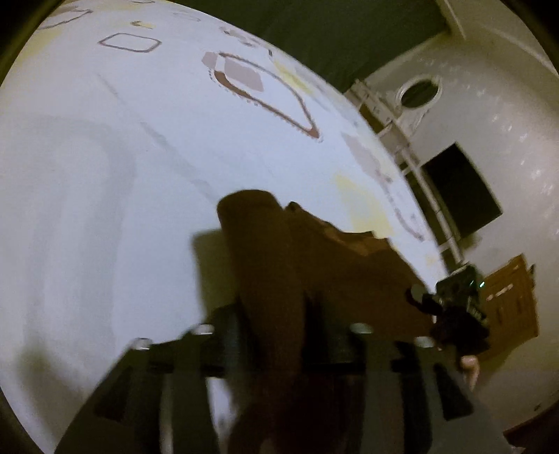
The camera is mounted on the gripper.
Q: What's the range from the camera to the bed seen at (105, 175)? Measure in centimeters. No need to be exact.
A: Looks like 8 cm.
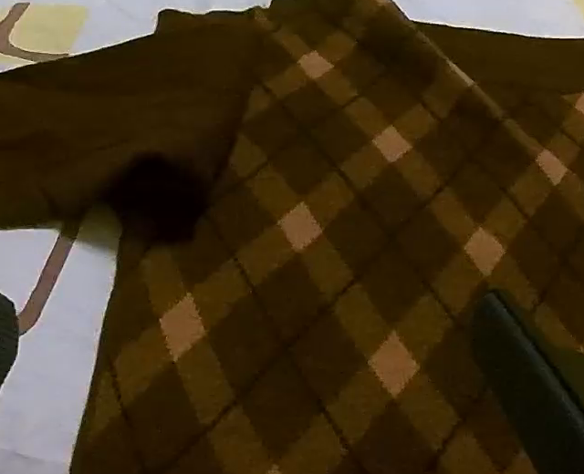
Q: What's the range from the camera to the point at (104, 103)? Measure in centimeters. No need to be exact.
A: Looks like 27 cm.
